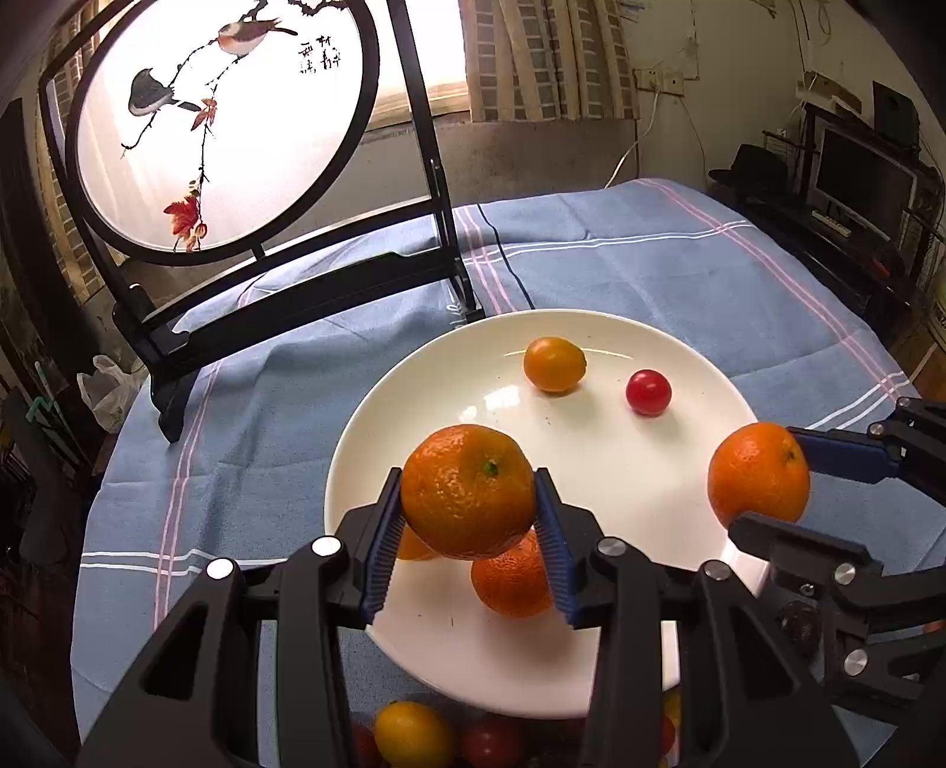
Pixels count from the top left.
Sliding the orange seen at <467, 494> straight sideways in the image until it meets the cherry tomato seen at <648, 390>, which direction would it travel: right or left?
right
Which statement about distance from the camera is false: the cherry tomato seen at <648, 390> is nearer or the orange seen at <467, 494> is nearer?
the cherry tomato is nearer
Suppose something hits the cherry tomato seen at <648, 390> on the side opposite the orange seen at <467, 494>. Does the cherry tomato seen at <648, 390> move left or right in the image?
left
